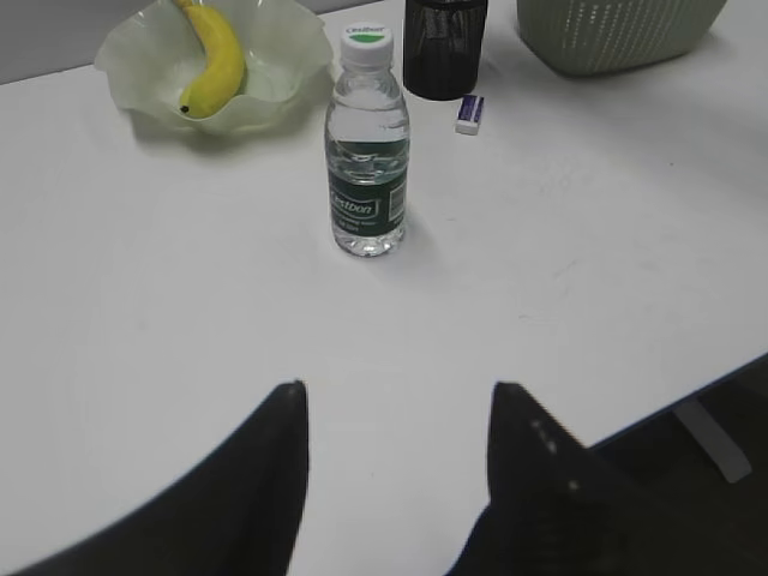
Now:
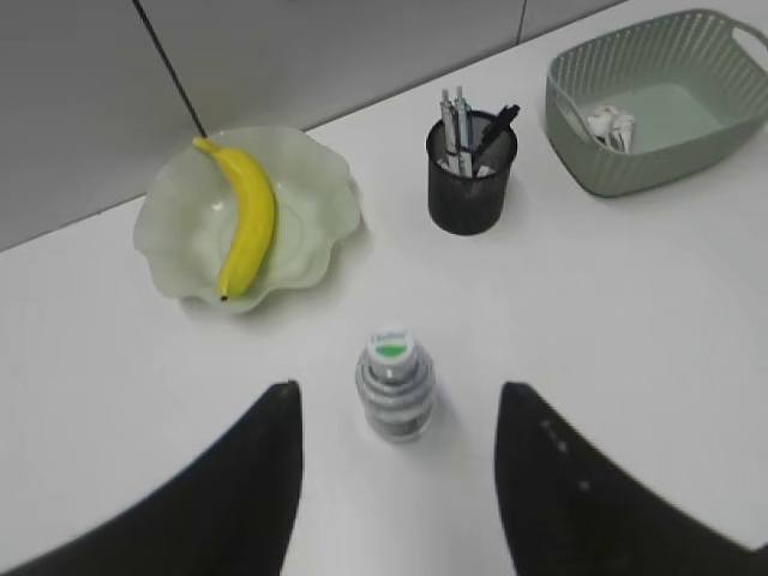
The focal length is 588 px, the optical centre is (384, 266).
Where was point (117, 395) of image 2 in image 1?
[50, 207]
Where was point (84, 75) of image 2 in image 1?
out of view
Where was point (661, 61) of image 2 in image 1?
out of view
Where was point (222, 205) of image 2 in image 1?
[190, 64]
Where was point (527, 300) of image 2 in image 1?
[502, 149]
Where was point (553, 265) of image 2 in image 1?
[528, 125]
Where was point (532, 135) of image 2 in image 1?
[504, 35]
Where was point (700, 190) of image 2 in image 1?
[666, 77]
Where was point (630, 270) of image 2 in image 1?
[604, 130]
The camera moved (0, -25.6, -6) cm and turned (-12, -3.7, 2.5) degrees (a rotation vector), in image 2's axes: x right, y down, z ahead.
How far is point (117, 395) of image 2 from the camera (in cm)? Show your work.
Match in image 1: (50, 207)
Lens distortion: small
Corrected for the turn = (50, 207) rotated by (12, 3.7, -2.5) degrees = (81, 97)
Disparity in y = 97 - 395 = -298 px
Pixels from centre = 97 - 266 = -169 px
Depth = (focal length * move down - pixels from centre * move ahead) / disparity = (588 * (-25.6) - (-169) * (-6)) / (-298) = (-15052.8 - 1014) / (-298) = -16066.8 / (-298) = 53.9 cm
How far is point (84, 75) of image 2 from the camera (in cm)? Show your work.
Match in image 1: out of view, so can't triangulate
Estimated depth ~ 49.9 cm
